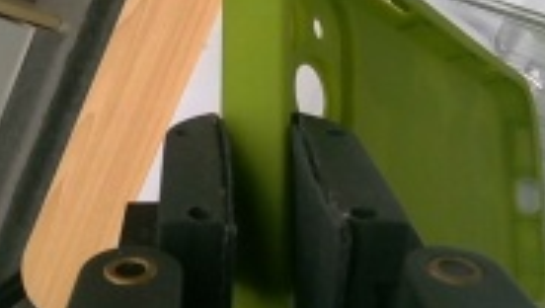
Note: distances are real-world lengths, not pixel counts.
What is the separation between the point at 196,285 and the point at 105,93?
1.084 ft

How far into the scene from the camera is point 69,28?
4.640 feet

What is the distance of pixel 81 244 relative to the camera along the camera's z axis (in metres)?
0.387

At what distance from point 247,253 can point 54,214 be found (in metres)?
0.339

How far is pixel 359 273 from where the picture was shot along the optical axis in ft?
0.262

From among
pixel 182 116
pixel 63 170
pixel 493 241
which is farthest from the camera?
pixel 63 170

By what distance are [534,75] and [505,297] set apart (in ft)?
0.596

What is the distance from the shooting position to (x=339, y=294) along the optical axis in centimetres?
8.0

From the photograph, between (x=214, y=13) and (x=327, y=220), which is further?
(x=214, y=13)

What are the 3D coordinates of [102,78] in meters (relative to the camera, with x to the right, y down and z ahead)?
(-0.109, -0.048, 0.396)

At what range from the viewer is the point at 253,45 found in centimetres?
10.7

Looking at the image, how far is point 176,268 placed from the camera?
0.240 feet

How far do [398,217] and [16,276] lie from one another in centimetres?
127.4

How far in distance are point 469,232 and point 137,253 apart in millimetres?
144

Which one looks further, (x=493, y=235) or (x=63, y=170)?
(x=63, y=170)

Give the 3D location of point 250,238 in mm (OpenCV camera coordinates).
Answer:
(-4, 13, 99)

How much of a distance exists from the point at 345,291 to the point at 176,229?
0.86 inches

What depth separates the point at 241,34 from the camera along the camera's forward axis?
110 millimetres

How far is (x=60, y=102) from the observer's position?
1407 mm

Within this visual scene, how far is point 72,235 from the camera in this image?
0.393 meters

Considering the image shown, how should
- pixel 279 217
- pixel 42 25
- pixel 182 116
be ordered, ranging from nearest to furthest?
1. pixel 279 217
2. pixel 182 116
3. pixel 42 25

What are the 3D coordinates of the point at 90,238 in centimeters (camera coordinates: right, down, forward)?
(-11.1, 5.1, 38.2)
